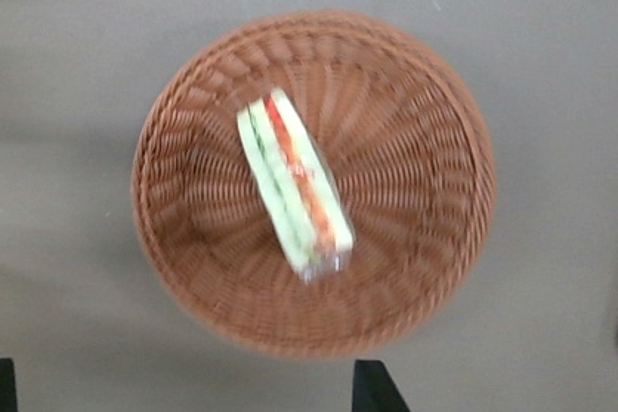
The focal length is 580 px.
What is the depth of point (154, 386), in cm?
58.5
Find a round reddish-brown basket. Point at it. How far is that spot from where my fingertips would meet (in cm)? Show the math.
Where the fingertips would meet: at (189, 368), depth ≈ 16.3 cm
Round reddish-brown basket: at (394, 118), depth ≈ 49.2 cm
Ahead = object depth − fingertip depth = 49.2 − 16.3 = 32.9 cm
Right of the fingertips ≈ 15.1 cm
Down from the fingertips ≈ -10.9 cm
Straight-line distance = √(ahead² + right² + down²) = √(32.9² + 15.1² + (-10.9)²) = 37.8 cm
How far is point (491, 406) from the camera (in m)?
0.567
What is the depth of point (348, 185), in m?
0.508
